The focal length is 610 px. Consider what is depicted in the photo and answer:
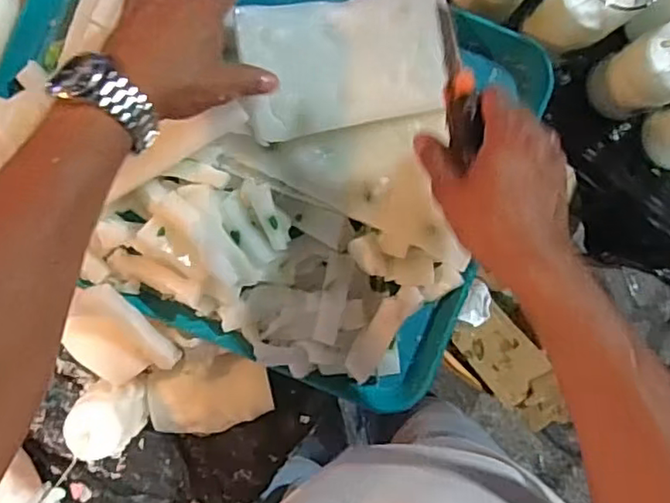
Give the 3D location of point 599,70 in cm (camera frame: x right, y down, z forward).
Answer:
(26.7, -18.6, 61.0)

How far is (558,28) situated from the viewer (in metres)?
0.561

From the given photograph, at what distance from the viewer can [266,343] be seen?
53.3 cm

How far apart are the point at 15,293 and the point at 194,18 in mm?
207

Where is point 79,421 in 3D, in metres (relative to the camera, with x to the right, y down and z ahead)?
(-0.231, 0.150, 0.548)

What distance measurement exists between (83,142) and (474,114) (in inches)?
10.10

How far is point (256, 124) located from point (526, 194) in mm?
225

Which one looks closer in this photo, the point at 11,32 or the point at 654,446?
the point at 654,446

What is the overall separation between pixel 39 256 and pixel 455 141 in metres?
0.284

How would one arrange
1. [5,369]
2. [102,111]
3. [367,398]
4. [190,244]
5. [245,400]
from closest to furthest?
[5,369] < [102,111] < [190,244] < [367,398] < [245,400]

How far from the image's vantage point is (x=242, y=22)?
0.483 m

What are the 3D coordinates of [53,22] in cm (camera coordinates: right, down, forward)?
(-25.4, -20.8, 51.9)

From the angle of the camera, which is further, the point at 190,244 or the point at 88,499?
the point at 88,499

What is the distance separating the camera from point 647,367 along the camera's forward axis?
0.365 meters

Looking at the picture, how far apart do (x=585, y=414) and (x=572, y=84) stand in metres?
0.370

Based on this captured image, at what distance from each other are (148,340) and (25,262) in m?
0.234

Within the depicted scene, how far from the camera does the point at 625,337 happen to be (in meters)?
0.365

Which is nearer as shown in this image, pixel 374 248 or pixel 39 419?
pixel 374 248

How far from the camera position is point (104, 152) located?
349 millimetres

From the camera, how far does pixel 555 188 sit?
1.308 ft

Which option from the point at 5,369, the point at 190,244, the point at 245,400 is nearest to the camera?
the point at 5,369

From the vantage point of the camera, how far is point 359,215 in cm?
52.1

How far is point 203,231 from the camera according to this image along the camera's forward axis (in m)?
0.484
